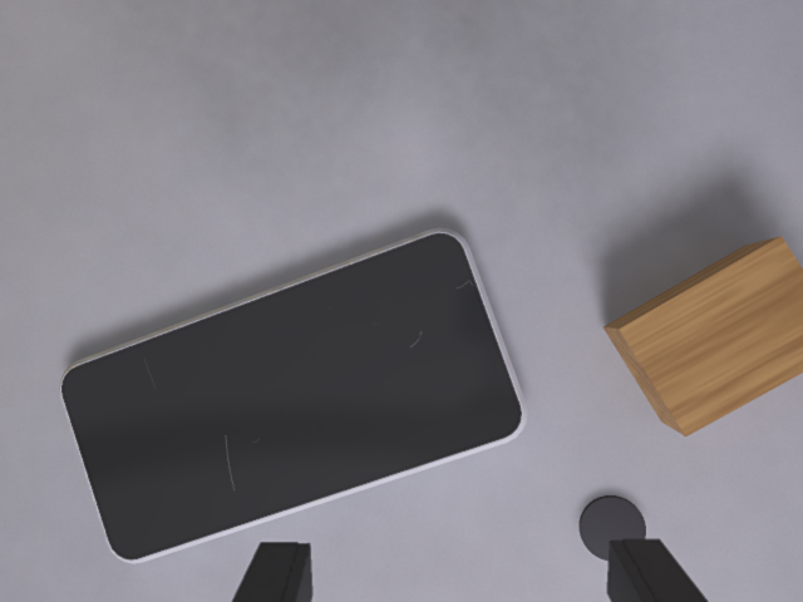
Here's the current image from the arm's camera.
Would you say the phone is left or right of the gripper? Left
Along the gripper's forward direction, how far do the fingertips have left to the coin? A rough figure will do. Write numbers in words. Eight centimetres
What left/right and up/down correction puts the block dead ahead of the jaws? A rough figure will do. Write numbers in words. Eight centimetres to the right; three centimetres up
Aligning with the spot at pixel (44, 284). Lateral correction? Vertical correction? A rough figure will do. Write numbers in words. Fifteen centimetres to the left; four centimetres up
